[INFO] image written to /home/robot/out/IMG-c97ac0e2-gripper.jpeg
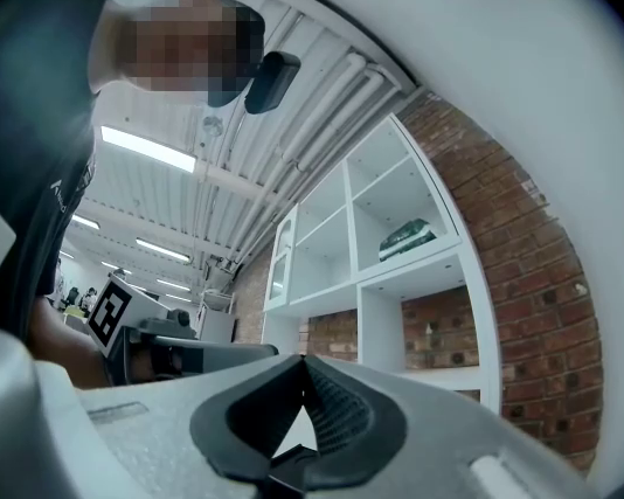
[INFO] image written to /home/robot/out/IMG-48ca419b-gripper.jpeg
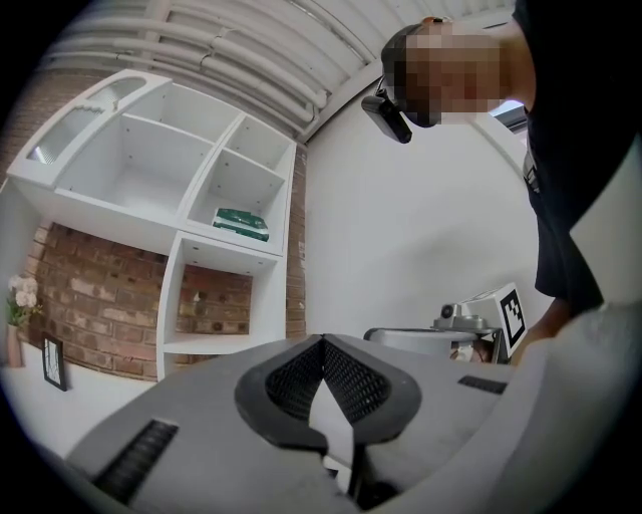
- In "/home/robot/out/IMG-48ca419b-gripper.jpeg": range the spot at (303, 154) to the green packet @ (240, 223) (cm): 129.8
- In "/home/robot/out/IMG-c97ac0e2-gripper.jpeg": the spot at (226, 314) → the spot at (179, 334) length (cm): 300.1
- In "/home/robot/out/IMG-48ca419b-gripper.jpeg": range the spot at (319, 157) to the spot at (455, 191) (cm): 108.3
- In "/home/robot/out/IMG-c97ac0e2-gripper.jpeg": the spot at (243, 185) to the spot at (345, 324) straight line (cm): 201.1
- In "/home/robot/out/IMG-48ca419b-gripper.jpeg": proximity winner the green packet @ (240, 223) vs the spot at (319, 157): green packet @ (240, 223)
